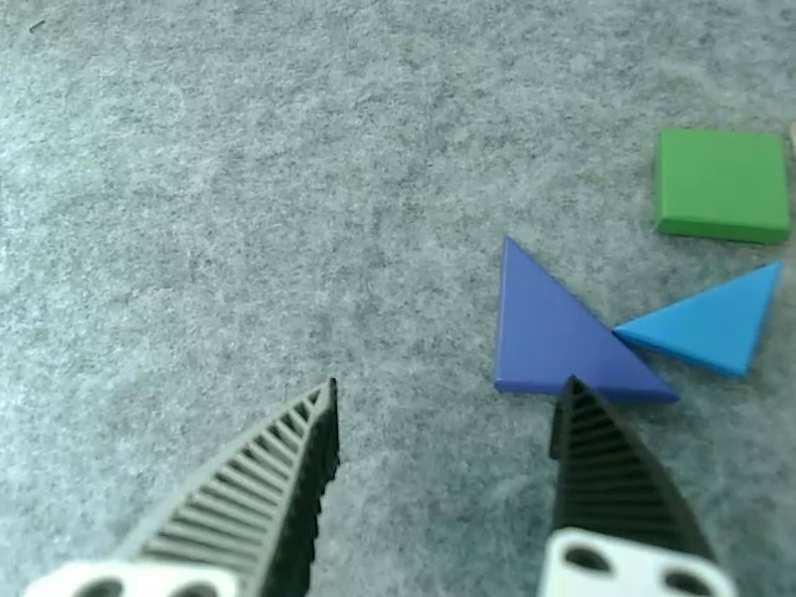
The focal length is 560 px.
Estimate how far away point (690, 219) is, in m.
0.146
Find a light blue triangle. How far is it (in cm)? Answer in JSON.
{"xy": [709, 326], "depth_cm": 13.4}
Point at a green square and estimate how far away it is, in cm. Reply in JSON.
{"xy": [721, 182], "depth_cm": 14.7}
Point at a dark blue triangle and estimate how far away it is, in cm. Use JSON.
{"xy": [547, 336], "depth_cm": 14.0}
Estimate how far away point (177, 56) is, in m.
0.219
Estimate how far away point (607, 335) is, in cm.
13.7
